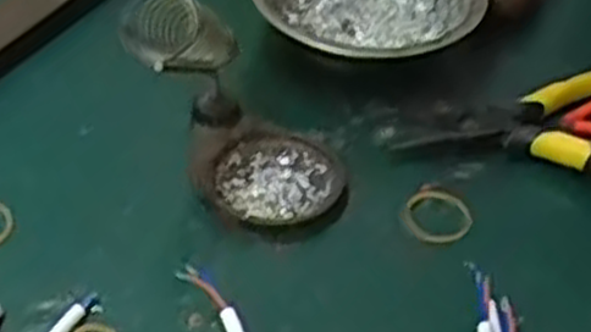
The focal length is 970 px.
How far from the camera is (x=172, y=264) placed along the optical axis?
0.424 metres

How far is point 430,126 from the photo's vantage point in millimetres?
490

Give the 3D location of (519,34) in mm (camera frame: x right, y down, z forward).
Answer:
(132, -77, 564)

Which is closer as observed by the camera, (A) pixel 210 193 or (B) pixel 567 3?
(A) pixel 210 193

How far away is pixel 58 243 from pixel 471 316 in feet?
0.596

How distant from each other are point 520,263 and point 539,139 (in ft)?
0.236

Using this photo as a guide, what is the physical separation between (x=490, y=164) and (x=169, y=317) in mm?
176

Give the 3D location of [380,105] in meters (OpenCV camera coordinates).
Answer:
(0.045, -0.032, 0.511)

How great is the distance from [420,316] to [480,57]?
0.642 ft

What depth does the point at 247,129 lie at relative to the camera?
0.475 metres

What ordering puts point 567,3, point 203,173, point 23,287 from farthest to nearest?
1. point 567,3
2. point 203,173
3. point 23,287

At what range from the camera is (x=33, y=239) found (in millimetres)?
432

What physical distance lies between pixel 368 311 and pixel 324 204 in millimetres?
59

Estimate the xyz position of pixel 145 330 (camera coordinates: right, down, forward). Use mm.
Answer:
(-61, 67, 400)

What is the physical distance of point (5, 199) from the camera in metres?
0.448

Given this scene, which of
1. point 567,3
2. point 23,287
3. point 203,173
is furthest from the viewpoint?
point 567,3

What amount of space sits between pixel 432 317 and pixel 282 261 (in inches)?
2.79

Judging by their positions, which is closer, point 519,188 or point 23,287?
point 23,287

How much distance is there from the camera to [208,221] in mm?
443

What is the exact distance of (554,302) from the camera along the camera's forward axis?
0.420 meters

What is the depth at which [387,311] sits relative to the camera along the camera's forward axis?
414 millimetres

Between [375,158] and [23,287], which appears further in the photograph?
[375,158]

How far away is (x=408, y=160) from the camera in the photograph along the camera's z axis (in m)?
0.482
